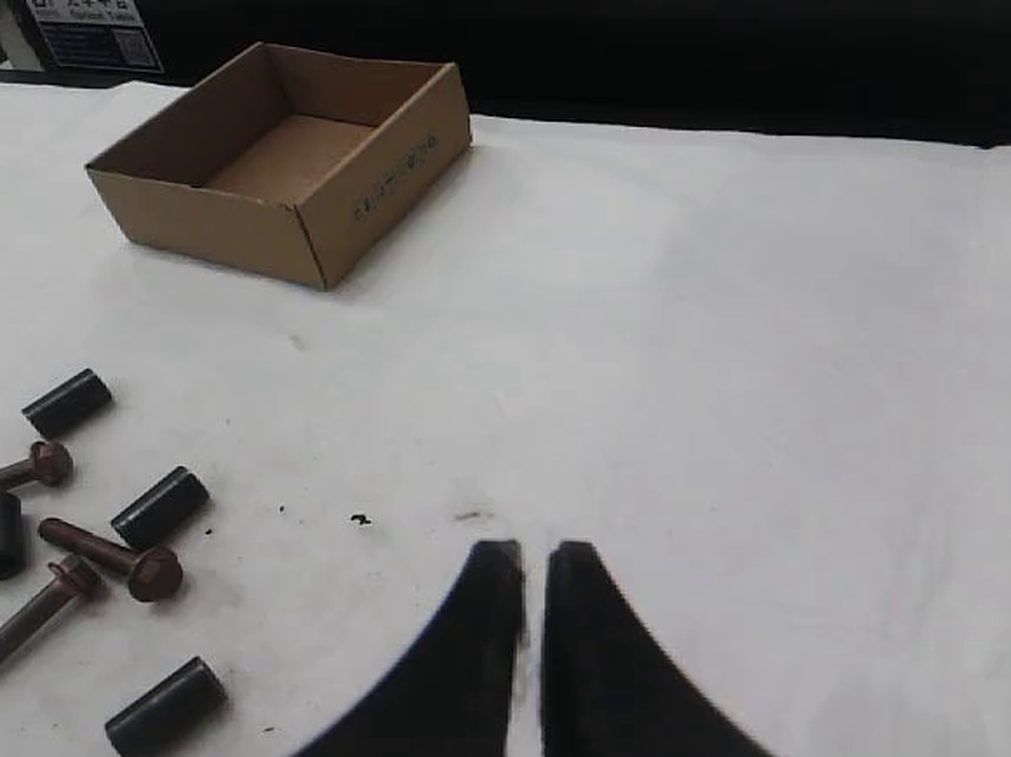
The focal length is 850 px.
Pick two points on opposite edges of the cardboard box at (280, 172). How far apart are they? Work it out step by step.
Real size ≈ 18.1 cm
Edges: (175, 249), (432, 64)
Size in the image = √((432 - 175)² + (249 - 64)²) = 317 px
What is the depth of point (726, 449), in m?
0.341
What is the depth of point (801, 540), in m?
0.307
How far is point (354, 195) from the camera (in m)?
0.441
